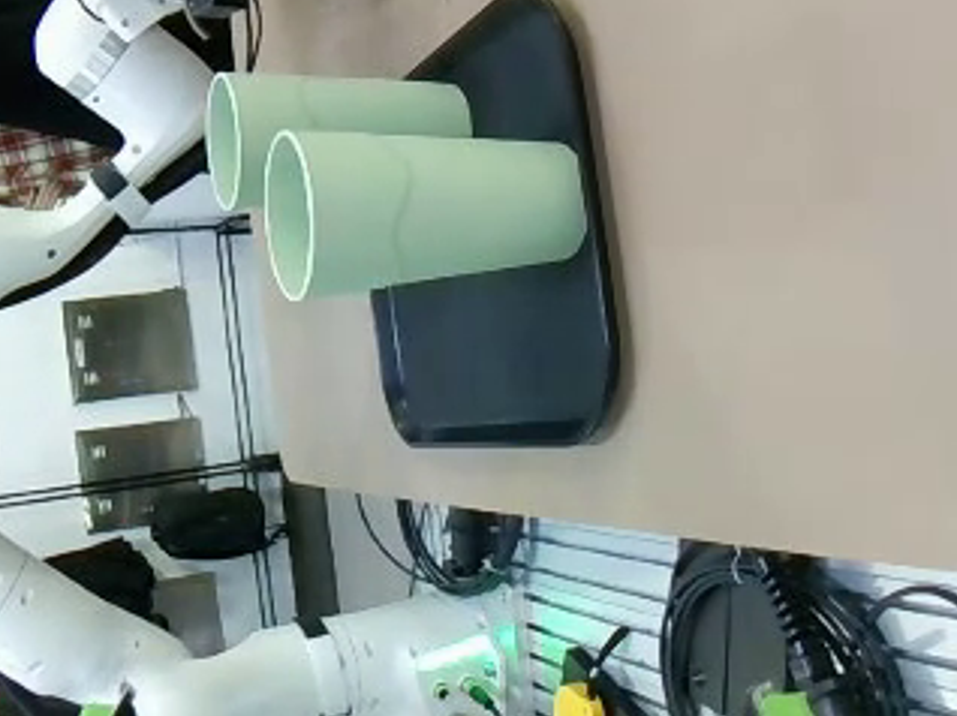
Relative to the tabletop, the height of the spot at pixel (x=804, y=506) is 0 millimetres.
